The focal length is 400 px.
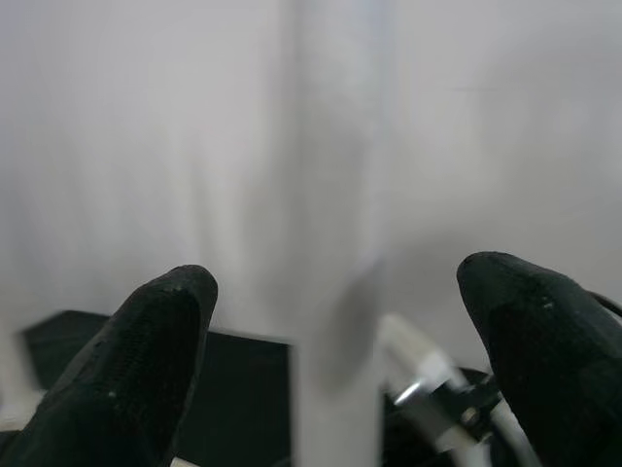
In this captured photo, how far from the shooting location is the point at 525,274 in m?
0.079

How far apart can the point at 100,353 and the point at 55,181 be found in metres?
0.902

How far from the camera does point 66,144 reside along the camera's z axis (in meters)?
0.789

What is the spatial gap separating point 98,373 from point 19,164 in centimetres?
97.5

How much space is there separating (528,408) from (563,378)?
1.1cm

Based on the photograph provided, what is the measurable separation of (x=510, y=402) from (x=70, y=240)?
923mm

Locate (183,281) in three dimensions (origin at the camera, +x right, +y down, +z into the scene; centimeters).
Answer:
(-2.9, 1.1, 8.6)

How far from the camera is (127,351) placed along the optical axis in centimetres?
6.3

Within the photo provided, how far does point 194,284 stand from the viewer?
88mm

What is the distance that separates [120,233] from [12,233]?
285mm

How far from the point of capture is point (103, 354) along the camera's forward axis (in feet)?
0.206

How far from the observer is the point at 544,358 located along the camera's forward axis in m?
0.066

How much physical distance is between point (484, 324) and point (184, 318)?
63 millimetres

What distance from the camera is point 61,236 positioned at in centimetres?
82.2

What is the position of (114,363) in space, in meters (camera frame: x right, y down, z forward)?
(-0.031, 0.021, 0.061)

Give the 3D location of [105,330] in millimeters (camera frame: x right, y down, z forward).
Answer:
(-37, 17, 70)

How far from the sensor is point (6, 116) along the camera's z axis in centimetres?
81.5

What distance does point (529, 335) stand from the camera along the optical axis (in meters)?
0.070
